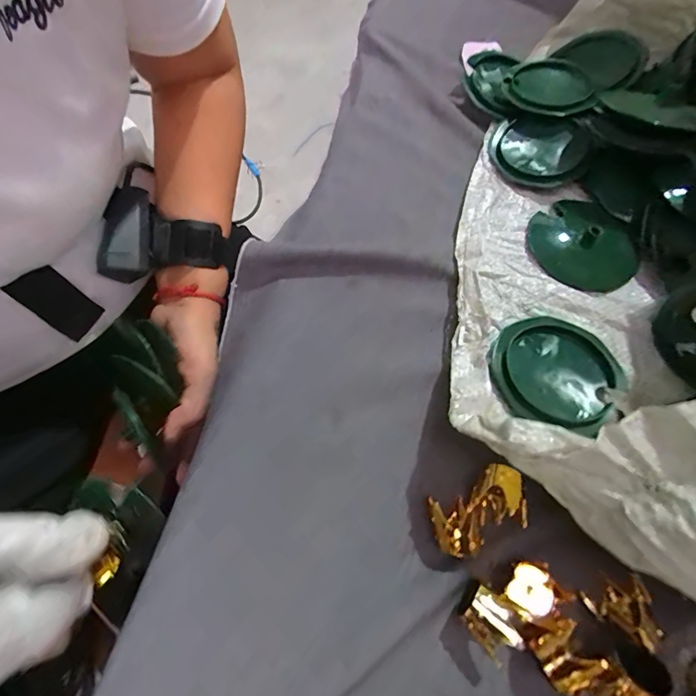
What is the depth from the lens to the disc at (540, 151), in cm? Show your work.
Edge pixels: (486, 150), (592, 150)
Physical size across the line of sight ≈ 8.4 cm
Apparent size = 592 - 486 = 106 px
Focal length ≈ 400 px
Depth = focal length × physical size / apparent size = 400 × 8.4 / 106 = 31.7 cm
